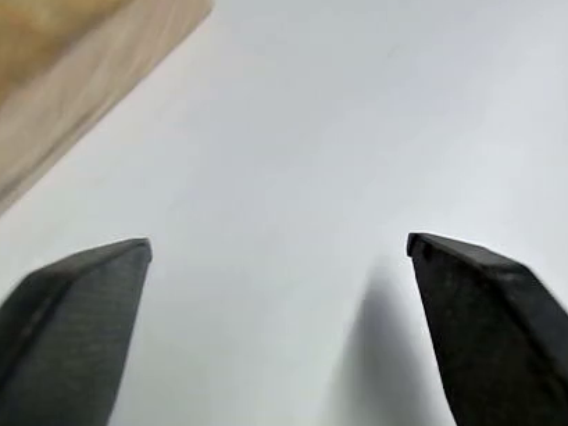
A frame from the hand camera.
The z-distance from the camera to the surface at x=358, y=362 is 0.10 meters.
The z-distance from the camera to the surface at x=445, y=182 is 0.13 meters.
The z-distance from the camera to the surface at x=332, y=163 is 0.13 meters.
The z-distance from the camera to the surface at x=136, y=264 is 0.09 meters.
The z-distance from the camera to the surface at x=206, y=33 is 0.16 meters.
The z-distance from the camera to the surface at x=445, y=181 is 0.13 meters.
